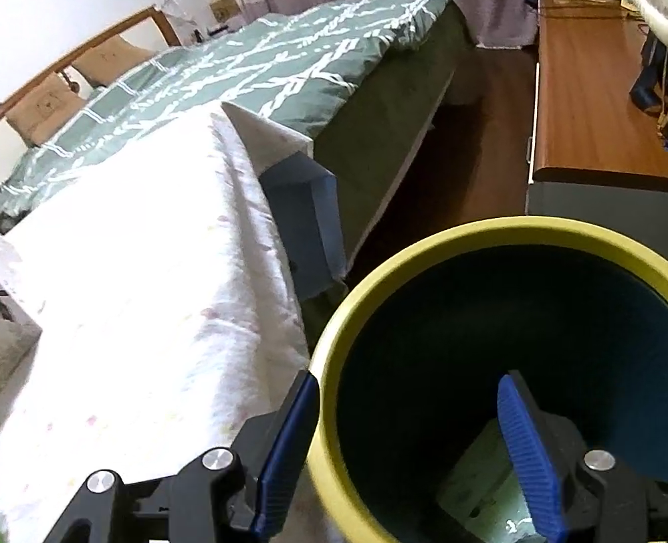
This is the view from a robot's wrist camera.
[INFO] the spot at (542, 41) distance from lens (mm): 848
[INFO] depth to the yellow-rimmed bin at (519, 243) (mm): 256
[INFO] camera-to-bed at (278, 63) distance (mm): 1186
